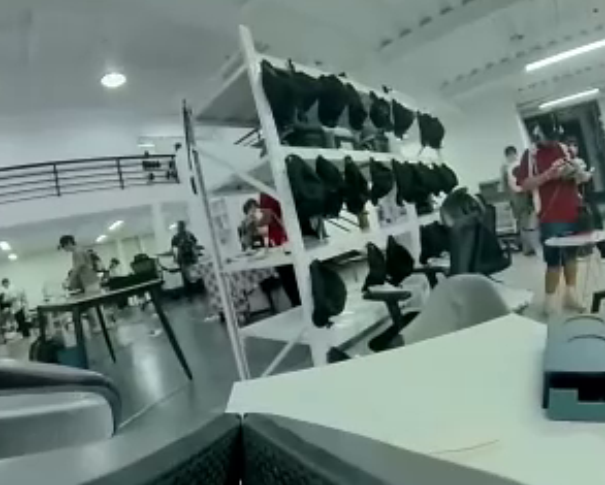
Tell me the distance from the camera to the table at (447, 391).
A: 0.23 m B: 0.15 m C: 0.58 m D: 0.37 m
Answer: C: 0.58 m
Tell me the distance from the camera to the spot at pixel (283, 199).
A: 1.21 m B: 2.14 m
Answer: A: 1.21 m
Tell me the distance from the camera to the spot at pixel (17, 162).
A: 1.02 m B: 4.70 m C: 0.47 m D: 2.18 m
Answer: B: 4.70 m
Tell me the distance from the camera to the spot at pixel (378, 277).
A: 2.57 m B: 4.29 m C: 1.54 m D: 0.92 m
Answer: C: 1.54 m
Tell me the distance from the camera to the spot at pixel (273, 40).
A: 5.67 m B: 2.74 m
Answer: B: 2.74 m
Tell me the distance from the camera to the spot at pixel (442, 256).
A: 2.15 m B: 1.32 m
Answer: A: 2.15 m
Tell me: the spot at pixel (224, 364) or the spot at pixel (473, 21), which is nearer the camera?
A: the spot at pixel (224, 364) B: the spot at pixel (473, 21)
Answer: A: the spot at pixel (224, 364)
